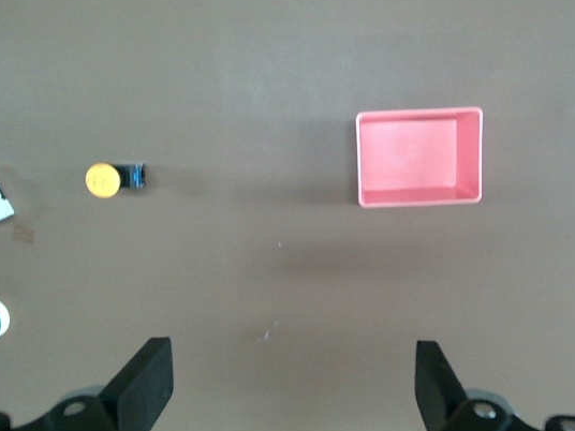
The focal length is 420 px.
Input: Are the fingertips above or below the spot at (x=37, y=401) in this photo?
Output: Above.
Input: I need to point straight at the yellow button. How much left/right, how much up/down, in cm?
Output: 24.0 centimetres left and 4.7 centimetres up.
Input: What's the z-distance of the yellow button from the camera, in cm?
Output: 47.0 centimetres.
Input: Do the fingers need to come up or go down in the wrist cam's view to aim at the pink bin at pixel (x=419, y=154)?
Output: Up.
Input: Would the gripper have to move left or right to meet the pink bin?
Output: Right.
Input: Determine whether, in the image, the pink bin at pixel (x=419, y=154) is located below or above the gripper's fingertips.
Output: Above.
